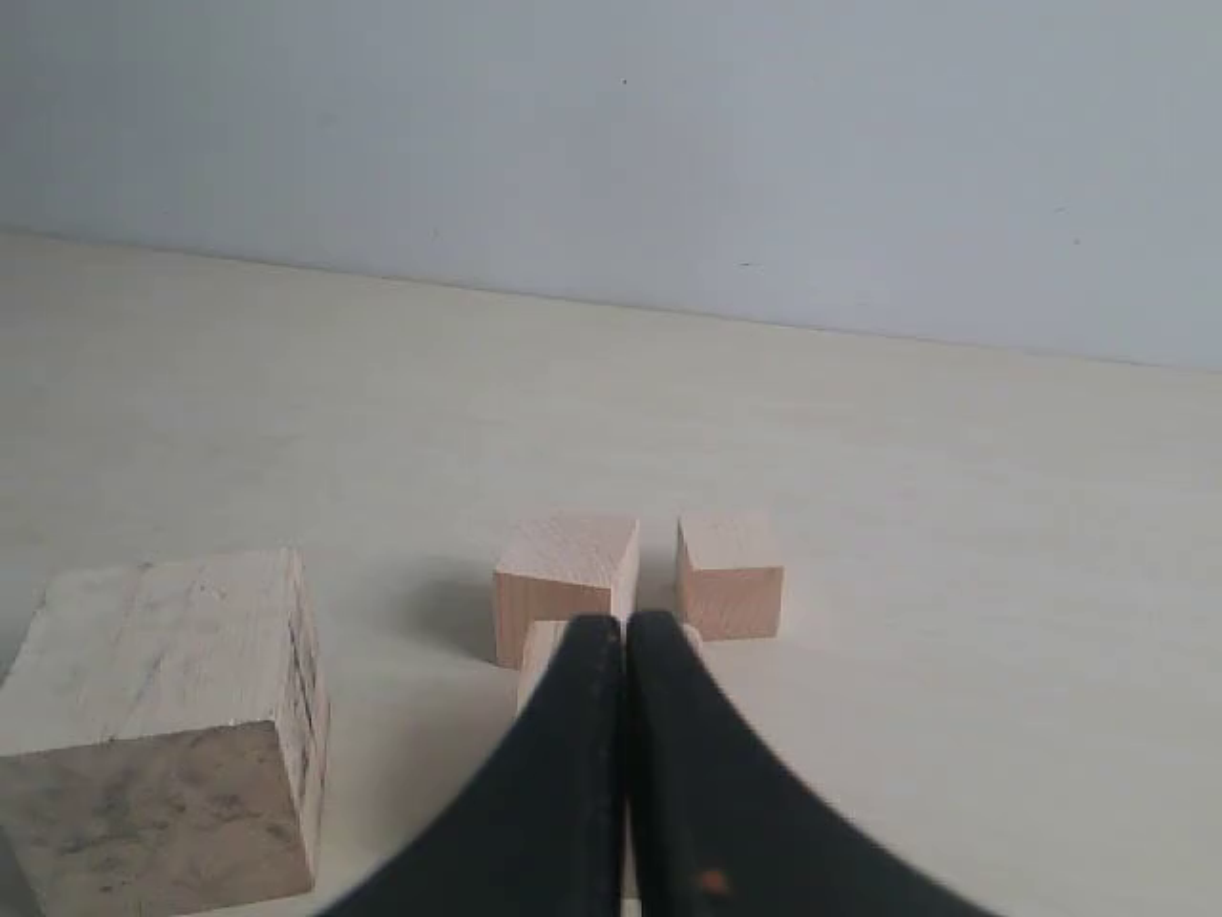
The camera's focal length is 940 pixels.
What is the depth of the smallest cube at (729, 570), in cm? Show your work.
Actual span ≈ 5.1 cm
Endpoints: (729, 516), (729, 637)
Apparent span = 637 − 516 = 121 px
Distance = focal length × actual span ÷ apparent span = 940 × 5.1 ÷ 121 = 39.6 cm
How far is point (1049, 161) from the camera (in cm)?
60.2
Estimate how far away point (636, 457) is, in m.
0.53
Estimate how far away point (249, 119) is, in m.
0.73
